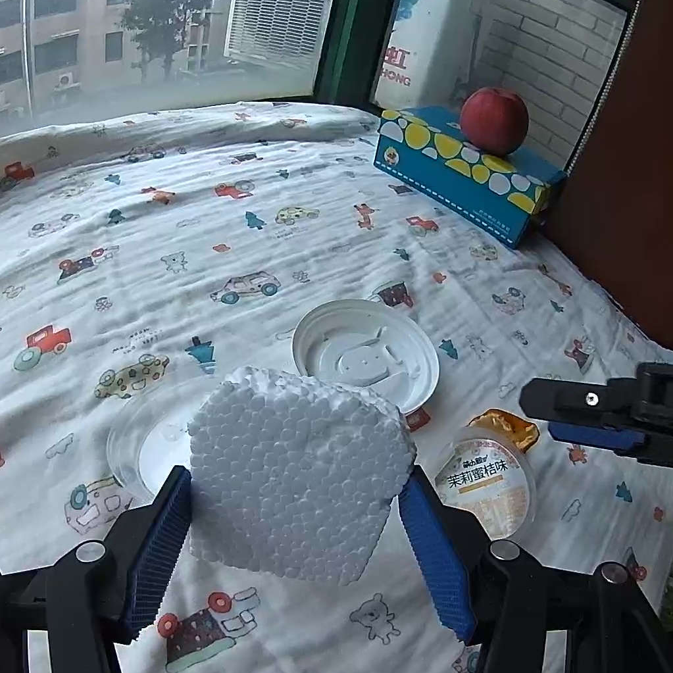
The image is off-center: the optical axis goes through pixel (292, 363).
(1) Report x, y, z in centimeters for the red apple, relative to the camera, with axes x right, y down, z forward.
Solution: [22.2, -27.8, 34.8]
